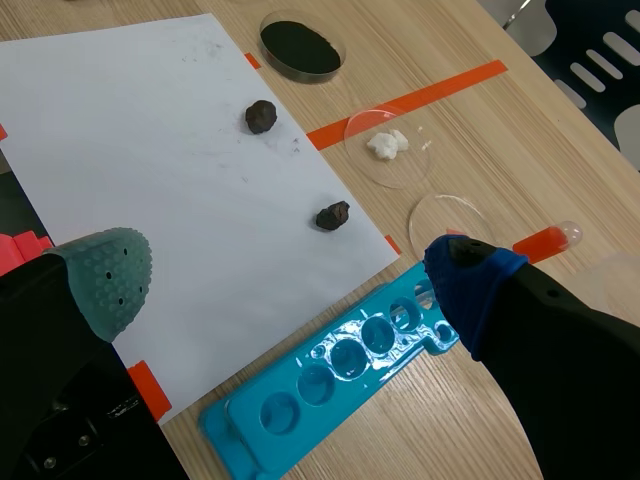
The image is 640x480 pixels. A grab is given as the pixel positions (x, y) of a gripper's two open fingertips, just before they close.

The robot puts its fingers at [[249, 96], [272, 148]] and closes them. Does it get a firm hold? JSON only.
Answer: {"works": true}

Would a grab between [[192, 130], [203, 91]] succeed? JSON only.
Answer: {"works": false, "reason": "misses"}

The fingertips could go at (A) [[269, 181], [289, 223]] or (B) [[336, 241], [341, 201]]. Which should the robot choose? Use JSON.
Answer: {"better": "B", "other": "misses"}

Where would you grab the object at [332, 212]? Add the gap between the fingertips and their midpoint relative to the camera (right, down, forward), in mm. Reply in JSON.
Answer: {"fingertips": [[323, 200], [338, 242]], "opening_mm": 38, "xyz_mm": [4, -14, 319]}

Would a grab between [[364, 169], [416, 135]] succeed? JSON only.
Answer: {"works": true}

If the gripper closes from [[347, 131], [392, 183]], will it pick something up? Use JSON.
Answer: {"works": false, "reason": "slips"}

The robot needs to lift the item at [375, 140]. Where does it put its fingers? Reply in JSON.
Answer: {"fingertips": [[364, 166], [408, 130]]}

